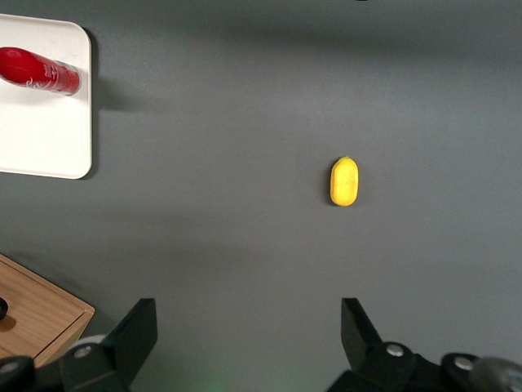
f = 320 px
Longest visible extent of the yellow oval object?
about 8.6 centimeters
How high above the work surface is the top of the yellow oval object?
about 4.8 centimeters
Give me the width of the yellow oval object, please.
about 4.6 centimeters
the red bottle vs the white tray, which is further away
the white tray
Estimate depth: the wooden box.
about 54.2 centimeters
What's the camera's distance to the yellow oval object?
about 54.1 centimeters
